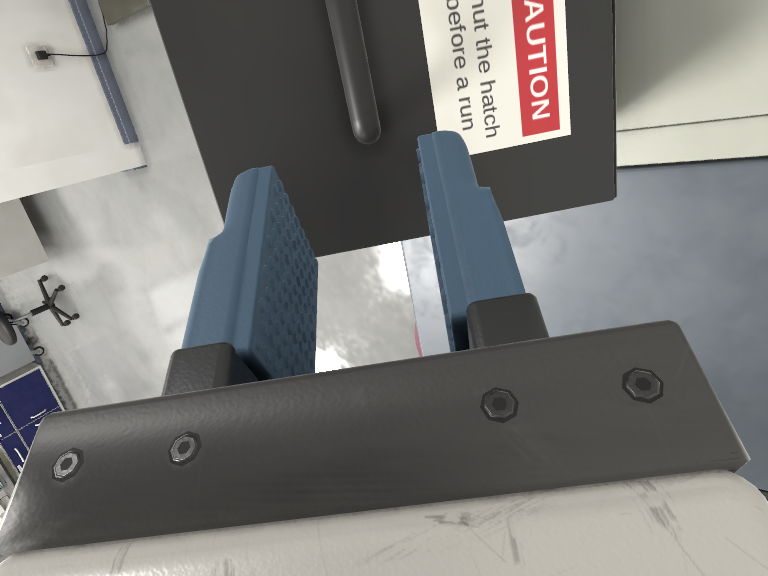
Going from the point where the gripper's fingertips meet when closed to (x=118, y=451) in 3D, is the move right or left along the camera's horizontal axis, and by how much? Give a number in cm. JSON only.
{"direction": "left", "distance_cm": 3.2}

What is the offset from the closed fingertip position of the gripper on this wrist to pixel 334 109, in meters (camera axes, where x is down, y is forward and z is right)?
(-0.048, 0.058, -0.013)

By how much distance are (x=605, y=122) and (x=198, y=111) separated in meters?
0.159

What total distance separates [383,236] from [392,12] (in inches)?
3.32

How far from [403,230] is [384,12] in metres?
0.082

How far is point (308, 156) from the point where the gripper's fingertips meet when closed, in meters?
0.076

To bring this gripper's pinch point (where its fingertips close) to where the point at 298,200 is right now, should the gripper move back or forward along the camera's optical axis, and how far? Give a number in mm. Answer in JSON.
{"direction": "forward", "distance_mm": 72}

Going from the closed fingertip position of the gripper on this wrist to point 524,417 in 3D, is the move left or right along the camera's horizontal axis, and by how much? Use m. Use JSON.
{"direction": "right", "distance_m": 0.024}

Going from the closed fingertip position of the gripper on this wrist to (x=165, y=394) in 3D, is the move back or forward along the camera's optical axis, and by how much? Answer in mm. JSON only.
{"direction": "back", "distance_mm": 50}

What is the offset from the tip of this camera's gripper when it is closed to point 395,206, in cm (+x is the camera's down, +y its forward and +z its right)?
(-1.3, 7.3, 1.1)

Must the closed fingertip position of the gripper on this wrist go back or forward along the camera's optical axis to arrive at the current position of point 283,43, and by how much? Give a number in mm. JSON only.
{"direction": "forward", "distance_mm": 49}

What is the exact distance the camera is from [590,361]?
0.209 ft

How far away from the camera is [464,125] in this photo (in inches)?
7.51

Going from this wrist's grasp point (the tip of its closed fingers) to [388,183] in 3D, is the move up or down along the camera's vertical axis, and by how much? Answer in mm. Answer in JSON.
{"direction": "up", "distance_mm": 21}

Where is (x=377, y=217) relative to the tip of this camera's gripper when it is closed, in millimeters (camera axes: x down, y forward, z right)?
(-8, 75, 3)

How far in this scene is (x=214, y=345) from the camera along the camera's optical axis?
0.275 feet

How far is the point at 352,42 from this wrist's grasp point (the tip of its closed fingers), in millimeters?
64

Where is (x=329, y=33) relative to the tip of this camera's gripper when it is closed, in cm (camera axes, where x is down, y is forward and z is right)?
(-7.2, 4.8, -1.4)

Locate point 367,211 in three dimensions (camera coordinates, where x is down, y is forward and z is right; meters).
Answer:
(-0.032, 0.204, -0.007)

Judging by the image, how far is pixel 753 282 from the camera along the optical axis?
0.361m
